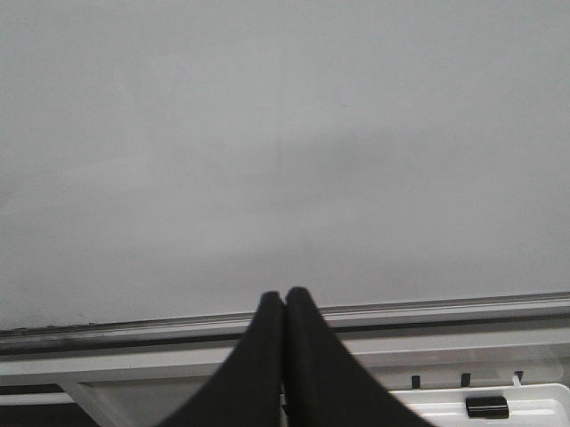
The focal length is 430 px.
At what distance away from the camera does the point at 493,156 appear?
22.0 centimetres

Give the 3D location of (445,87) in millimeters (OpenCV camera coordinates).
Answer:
(71, -53, 199)

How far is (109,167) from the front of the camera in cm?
23.9

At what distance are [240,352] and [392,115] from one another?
6.16 inches

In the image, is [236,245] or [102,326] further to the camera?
[102,326]

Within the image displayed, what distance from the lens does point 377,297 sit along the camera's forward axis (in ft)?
0.966

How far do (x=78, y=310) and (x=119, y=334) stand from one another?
0.034 metres

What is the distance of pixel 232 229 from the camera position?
0.857ft

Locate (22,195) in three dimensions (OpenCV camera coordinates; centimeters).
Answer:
(-15.4, -0.5, 25.5)

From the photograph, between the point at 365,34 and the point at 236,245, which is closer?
the point at 365,34

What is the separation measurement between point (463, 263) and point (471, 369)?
0.449ft

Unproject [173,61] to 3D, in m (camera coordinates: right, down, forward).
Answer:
(-0.053, -0.065, 0.200)

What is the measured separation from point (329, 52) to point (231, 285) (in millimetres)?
169

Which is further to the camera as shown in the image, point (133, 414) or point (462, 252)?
point (133, 414)

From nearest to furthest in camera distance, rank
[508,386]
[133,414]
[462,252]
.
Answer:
[462,252] < [508,386] < [133,414]

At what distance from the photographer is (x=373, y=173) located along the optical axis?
9.06 inches

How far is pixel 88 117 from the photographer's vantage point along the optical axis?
0.723 ft

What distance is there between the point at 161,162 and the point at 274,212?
68mm

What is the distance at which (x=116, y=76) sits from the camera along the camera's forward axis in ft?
0.677

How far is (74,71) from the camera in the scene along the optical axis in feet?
0.677

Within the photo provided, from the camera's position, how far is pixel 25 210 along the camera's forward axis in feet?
0.862

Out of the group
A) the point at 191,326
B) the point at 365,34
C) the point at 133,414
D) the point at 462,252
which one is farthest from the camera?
the point at 133,414

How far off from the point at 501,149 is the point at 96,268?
254 millimetres
